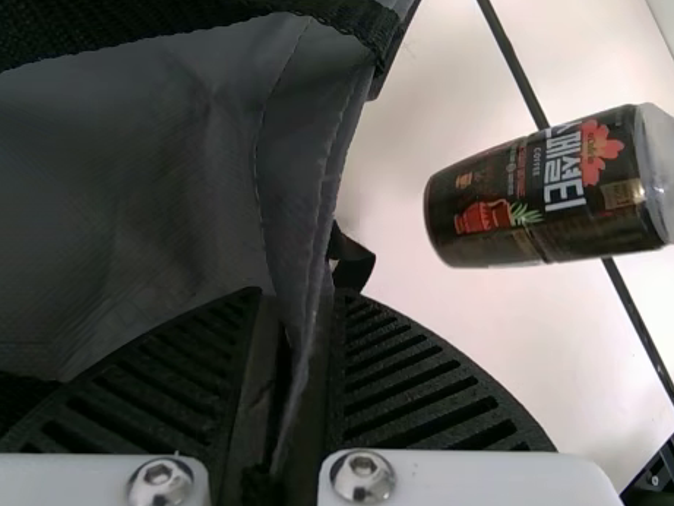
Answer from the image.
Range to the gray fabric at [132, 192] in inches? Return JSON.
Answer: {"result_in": 9.9}
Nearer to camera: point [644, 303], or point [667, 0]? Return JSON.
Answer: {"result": "point [644, 303]"}
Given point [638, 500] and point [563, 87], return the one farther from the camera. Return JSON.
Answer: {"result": "point [563, 87]"}
